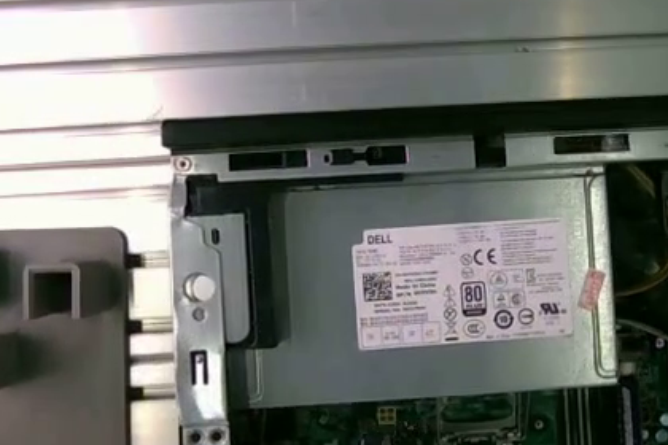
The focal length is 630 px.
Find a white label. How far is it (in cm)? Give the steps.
Position in the image: (457, 283)
Opposite edges: (354, 291), (567, 276)
Size in the image = sqrt((567 - 354)^2 + (291 - 276)^2) = 214 px
True size ≈ 7.7 cm
Distance = focal length * true size / size in the image = 630 * 7.7 / 214 = 22.7 cm
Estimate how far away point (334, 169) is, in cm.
21.5
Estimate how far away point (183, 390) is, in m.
0.207
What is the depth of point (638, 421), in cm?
33.5
